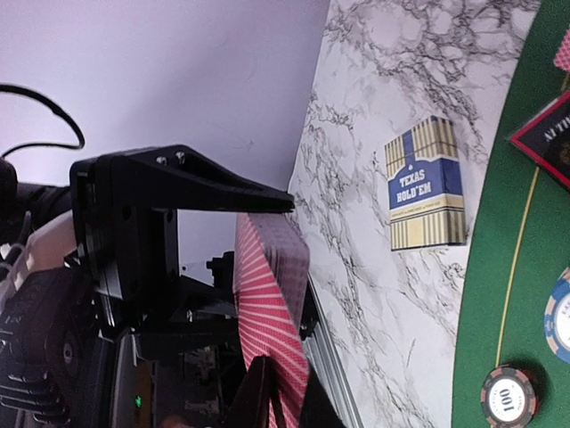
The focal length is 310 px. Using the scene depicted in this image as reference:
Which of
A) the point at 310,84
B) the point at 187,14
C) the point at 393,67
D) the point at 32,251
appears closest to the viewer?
the point at 32,251

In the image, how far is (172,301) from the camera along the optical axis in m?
0.170

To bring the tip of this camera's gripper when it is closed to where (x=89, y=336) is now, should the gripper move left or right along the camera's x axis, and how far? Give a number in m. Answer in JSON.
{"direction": "left", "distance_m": 0.074}

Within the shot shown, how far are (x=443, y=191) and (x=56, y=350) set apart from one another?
0.211 meters

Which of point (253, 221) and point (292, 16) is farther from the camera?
point (292, 16)

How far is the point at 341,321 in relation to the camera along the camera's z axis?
34.8cm

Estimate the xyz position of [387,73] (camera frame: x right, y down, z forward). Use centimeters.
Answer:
(11.0, -13.8, 27.3)

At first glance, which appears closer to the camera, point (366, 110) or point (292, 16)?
point (366, 110)

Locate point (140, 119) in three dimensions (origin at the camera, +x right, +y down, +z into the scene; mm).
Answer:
(-256, -171, 516)

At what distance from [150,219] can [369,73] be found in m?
0.276

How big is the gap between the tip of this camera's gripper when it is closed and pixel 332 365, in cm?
31.0

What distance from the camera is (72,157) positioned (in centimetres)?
52.5

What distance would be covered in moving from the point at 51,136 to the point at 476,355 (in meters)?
0.713

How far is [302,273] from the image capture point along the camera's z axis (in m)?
0.099

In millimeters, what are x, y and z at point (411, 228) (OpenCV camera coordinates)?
(97, 12, 210)

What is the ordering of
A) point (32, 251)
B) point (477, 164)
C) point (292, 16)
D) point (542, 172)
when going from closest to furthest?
point (32, 251) → point (542, 172) → point (477, 164) → point (292, 16)

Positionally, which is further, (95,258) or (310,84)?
(310,84)

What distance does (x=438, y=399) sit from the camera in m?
0.177

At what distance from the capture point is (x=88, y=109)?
18.76 inches

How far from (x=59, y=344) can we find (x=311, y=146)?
46.1 cm

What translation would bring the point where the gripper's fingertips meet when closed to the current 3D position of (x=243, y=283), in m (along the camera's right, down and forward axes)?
(-0.016, -0.020, 0.040)

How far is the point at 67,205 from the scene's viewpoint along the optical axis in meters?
0.143

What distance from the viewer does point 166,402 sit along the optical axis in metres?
2.967

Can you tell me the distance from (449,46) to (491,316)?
0.634 ft

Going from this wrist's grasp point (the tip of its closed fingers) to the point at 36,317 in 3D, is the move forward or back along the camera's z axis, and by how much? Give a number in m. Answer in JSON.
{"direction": "back", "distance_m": 0.028}

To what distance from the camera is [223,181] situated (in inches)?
6.11

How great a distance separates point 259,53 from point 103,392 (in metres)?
4.536
